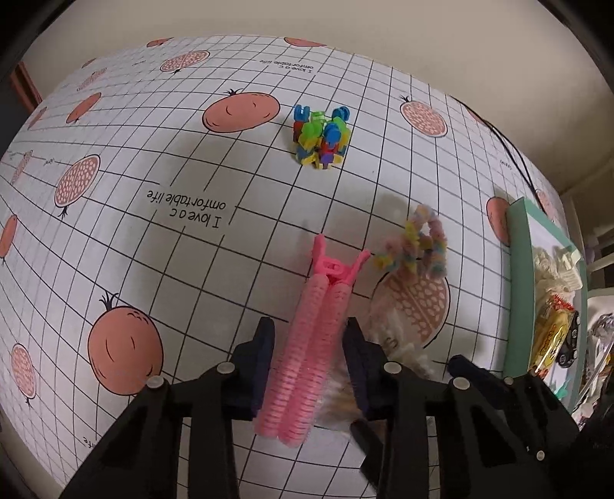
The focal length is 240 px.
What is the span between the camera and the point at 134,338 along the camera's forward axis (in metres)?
0.117

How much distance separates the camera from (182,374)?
0.383ft

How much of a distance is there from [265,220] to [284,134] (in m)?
0.080

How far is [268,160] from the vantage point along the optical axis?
16.2 cm

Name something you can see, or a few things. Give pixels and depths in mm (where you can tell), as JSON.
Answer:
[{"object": "pink hair-roller clip", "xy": [313, 338], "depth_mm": 108}, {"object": "pastel pipe-cleaner ring", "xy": [418, 246]}, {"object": "black cable", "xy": [510, 154]}, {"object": "gridded tablecloth", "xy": [154, 238], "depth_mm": 136}]

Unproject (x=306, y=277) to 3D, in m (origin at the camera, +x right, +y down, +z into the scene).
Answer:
(0.000, 0.008, 0.142)

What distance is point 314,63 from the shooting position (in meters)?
0.212

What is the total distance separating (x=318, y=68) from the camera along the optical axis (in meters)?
0.209

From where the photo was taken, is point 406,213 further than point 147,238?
Yes

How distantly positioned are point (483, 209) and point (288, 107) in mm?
214

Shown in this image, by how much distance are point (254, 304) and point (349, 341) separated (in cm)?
6.1

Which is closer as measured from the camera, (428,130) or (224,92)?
(224,92)

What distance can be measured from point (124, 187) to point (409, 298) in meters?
0.234

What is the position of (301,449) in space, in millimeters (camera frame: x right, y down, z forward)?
(-3, 115, 113)

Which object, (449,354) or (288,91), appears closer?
(449,354)

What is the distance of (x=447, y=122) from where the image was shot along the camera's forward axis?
21.4 centimetres

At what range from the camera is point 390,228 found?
0.523 ft

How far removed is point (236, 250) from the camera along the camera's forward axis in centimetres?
14.1
